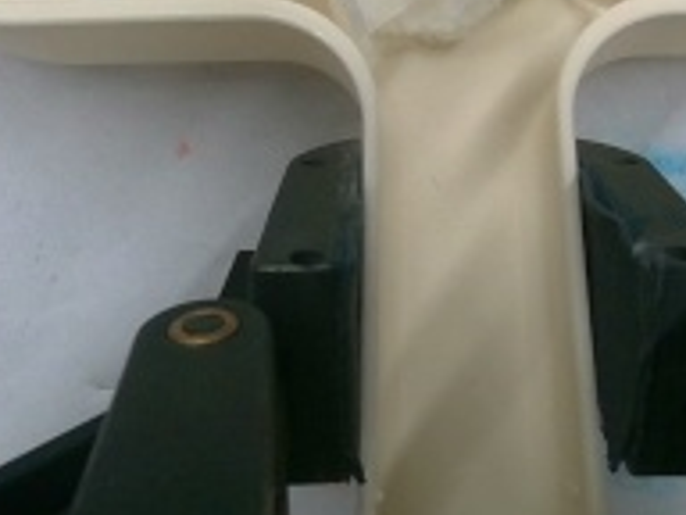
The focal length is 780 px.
How far is the spot at (133,230) located from the spot at (269,430), in cm?
About 6.7 centimetres.
Which lies at the greater depth: the spot at (133,423) or the spot at (87,312)?
The spot at (87,312).
camera to the spot at (133,230) distance pls
In cm, please.
About 12.2 centimetres.
Quick check: how far is the spot at (87,312) from the spot at (133,423), in cm?
About 6.2 centimetres.
Next: the spot at (101,101) or the spot at (598,473), which is closer to the camera?
The spot at (598,473).
What is the direct line distance between the spot at (598,473) and the spot at (101,101), in cm?
About 9.2 centimetres.
Camera distance of the spot at (98,130), in cm?
About 12.6 centimetres.
What's the z-distance of the spot at (269,430) from the camera, in cm?
About 6.3 centimetres.
